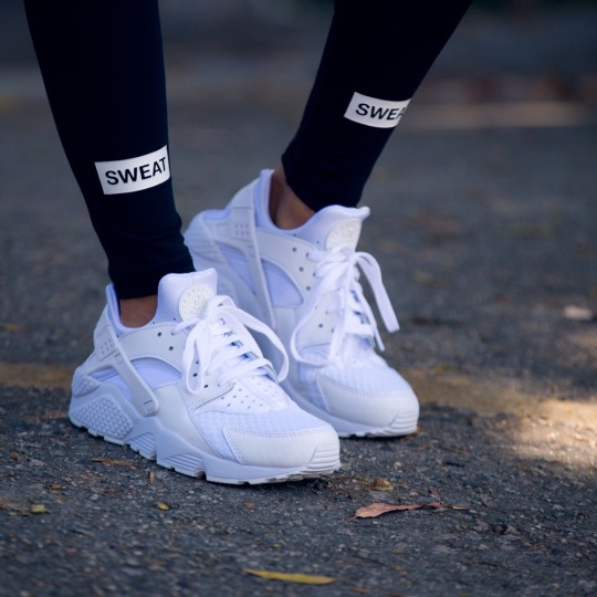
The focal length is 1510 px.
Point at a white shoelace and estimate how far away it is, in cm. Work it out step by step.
Location: (347, 299)
Opposite edges: (333, 359), (355, 251)
Apparent size = sqrt((355 - 333)**2 + (359 - 251)**2) = 110 px
Real size ~ 10.5 cm
Depth = focal length * real size / apparent size = 1510 * 10.5 / 110 = 144.1 cm
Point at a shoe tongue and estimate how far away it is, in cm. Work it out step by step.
Location: (334, 227)
Opposite edges: (296, 236), (368, 215)
Apparent size = sqrt((368 - 296)**2 + (236 - 215)**2) = 75 px
Real size ~ 7.1 cm
Depth = focal length * real size / apparent size = 1510 * 7.1 / 75 = 142.9 cm
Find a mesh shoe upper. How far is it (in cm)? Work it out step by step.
Location: (313, 306)
Opposite edges: (238, 194), (399, 432)
Apparent size = sqrt((399 - 238)**2 + (432 - 194)**2) = 287 px
Real size ~ 27.4 cm
Depth = focal length * real size / apparent size = 1510 * 27.4 / 287 = 144.2 cm
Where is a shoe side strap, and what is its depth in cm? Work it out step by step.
Location: (249, 244)
Opposite edges: (238, 192), (272, 328)
Apparent size = sqrt((272 - 238)**2 + (328 - 192)**2) = 140 px
Real size ~ 13.6 cm
Depth = focal length * real size / apparent size = 1510 * 13.6 / 140 = 146.7 cm
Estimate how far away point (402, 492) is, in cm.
130.3
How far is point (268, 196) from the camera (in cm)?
146.3
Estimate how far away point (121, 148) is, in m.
1.260
